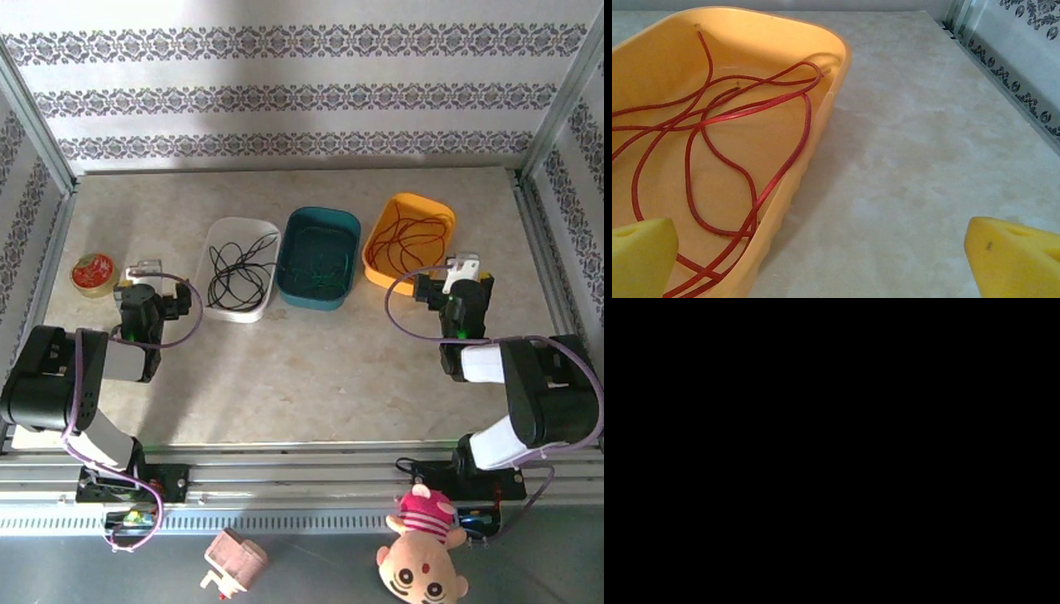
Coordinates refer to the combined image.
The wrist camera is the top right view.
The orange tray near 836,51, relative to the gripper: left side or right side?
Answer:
right
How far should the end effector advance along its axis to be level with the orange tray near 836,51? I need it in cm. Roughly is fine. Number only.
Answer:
18
